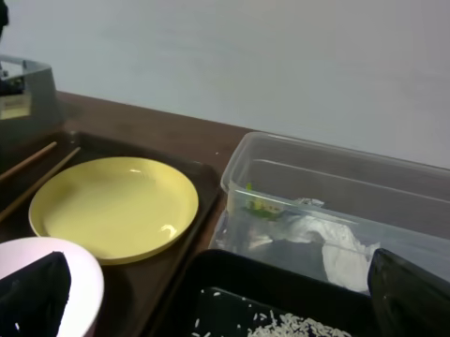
- What left-right and up-down translation of the end effector aligns it with the black tray located at [254, 288], leaving depth alone?
- It needs 36 mm to the right and 140 mm down.
- how much further does the gripper need to advance to be level with the plate located at [116, 205]
- Still 243 mm.
- how far is the black tray located at [254, 288] in front of gripper along the direction its pointing
- 130 mm in the pointing direction.
- State whether the plate located at [116, 205] appears left or right of the gripper.
- Left, as far as I can tell.
- Need the left-right offset of the white bowl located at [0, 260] wrt the fingertips.
- 169 mm to the left, more or less.
